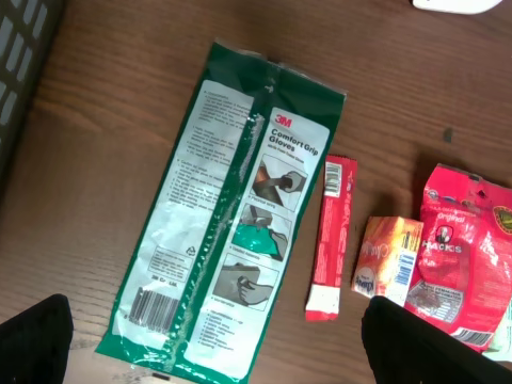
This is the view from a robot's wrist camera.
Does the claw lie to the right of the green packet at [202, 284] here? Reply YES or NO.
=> YES
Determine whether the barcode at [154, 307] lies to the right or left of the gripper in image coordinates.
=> Left
